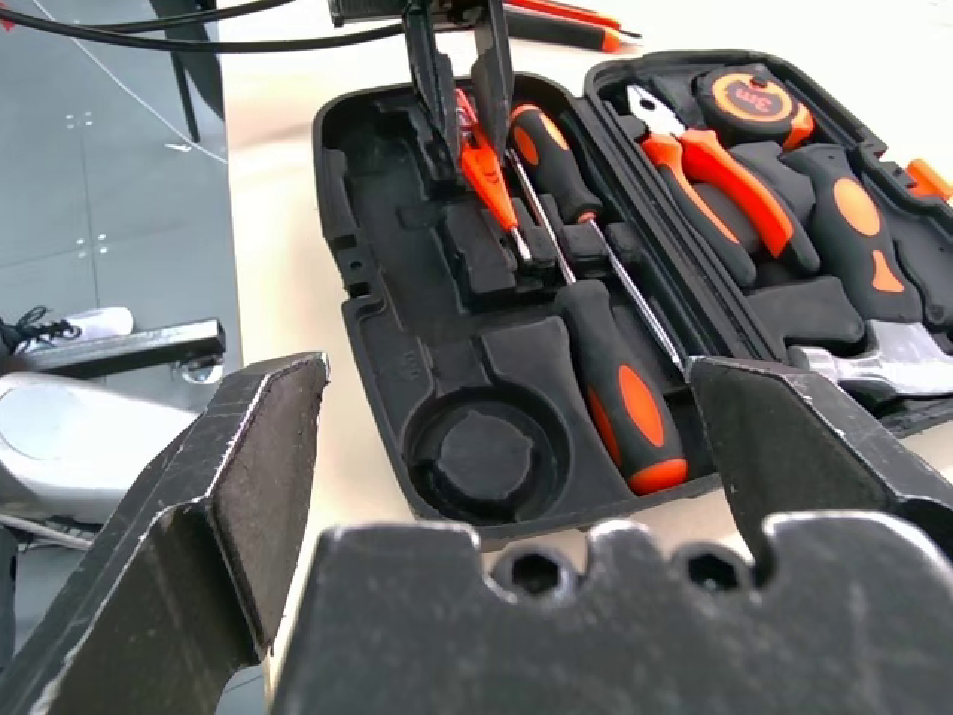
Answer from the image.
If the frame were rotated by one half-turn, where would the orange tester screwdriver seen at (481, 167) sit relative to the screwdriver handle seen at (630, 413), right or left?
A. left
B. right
B
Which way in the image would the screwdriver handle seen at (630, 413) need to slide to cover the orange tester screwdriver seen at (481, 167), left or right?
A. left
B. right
A
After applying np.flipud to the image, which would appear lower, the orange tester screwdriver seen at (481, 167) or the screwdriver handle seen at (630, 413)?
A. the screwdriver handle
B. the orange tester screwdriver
B
